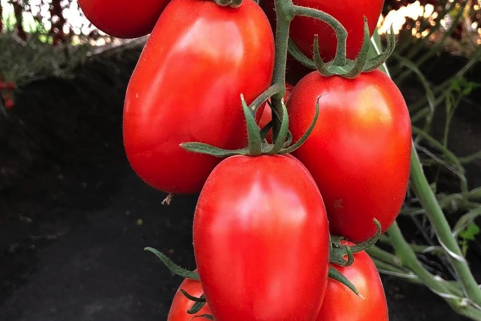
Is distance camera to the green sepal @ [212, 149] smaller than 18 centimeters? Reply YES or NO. NO
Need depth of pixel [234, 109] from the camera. 32.5 centimeters
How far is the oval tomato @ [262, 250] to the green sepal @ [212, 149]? 4.3 centimeters
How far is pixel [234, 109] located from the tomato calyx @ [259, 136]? 2.5 centimeters
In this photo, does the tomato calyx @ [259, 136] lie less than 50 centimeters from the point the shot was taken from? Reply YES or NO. YES
